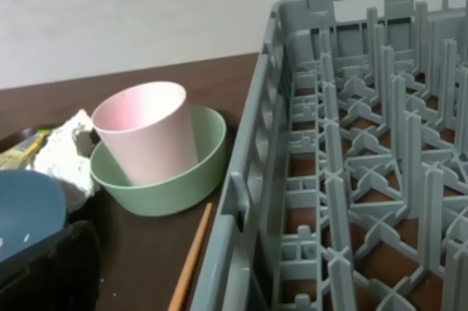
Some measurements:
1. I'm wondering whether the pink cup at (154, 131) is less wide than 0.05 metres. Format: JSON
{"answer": false}
